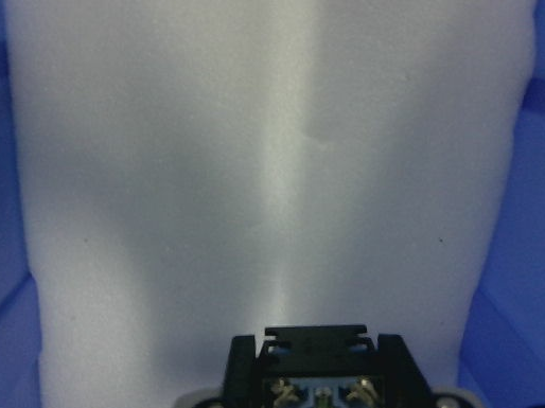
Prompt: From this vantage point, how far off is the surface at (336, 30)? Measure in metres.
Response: Estimated at 0.160 meters.

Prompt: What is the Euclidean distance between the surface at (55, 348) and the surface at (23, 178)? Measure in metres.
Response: Approximately 0.070 meters.

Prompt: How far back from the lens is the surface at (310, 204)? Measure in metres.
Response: About 0.182 meters.

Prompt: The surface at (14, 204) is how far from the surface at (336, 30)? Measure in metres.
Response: Straight line: 0.124 meters.

